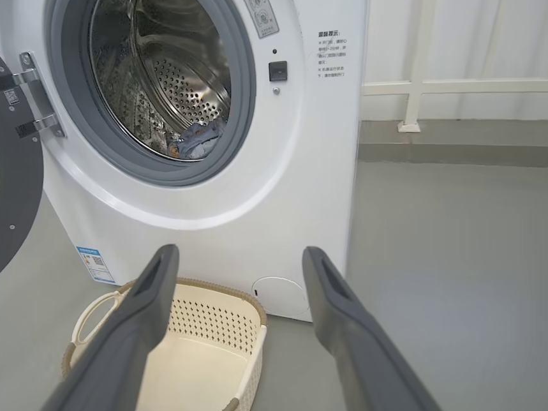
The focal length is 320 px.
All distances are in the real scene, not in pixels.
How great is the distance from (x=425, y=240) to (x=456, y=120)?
690 mm

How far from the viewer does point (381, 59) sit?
1.068 metres

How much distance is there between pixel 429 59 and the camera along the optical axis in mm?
1086

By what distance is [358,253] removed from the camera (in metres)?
0.744

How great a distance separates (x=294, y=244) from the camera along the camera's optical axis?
1.579 feet

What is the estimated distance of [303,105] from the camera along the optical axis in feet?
1.233

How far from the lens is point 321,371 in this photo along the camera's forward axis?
0.509m

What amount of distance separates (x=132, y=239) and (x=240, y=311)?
0.247 meters

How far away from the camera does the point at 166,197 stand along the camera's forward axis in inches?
20.26

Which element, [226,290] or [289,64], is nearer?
[289,64]

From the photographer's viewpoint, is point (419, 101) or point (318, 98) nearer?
point (318, 98)

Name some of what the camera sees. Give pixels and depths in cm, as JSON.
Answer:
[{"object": "white rail", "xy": [492, 87], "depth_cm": 109.0}]

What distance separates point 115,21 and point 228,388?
0.707 m

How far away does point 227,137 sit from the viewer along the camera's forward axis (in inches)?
16.83

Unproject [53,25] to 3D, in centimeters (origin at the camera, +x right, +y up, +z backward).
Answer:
(-30.0, 24.7, -38.3)

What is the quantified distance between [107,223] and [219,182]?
0.258 metres

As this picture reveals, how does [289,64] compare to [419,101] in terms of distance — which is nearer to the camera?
[289,64]

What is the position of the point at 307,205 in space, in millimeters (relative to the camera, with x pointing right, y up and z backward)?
(44, -1, -441)
